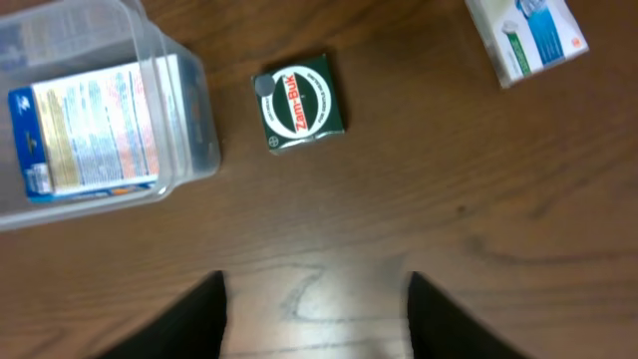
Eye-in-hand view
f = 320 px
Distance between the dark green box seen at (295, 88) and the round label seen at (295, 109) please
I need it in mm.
16mm.

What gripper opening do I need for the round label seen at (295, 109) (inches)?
1.8in.

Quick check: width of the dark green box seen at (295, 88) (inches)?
2.4in.

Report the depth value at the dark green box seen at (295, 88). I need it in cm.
25.2cm.

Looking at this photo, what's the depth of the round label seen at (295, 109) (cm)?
25.4cm.

